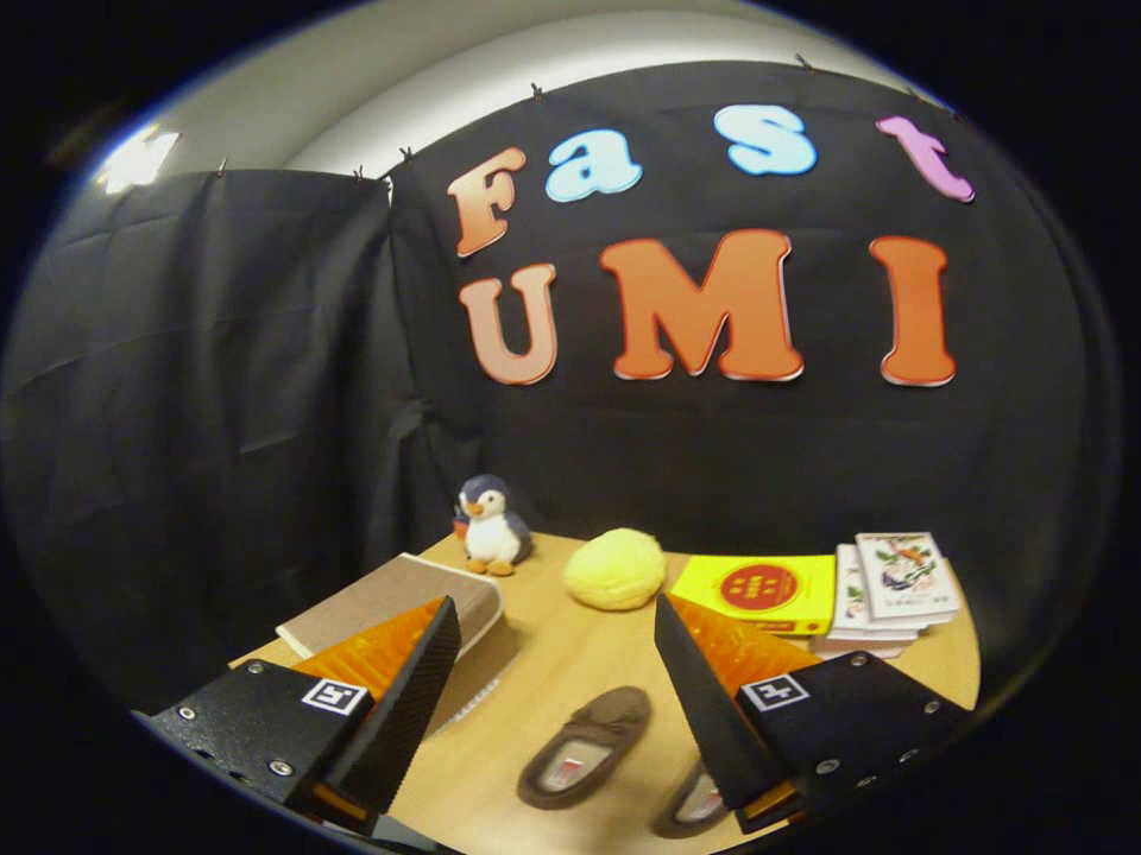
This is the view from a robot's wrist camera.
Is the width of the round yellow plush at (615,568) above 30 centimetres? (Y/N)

N

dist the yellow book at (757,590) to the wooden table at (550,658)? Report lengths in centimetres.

33.4 centimetres

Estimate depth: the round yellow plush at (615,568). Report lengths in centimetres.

58.1 centimetres

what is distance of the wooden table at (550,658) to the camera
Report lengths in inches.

19.7 inches

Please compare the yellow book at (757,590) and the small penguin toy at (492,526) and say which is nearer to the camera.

The yellow book

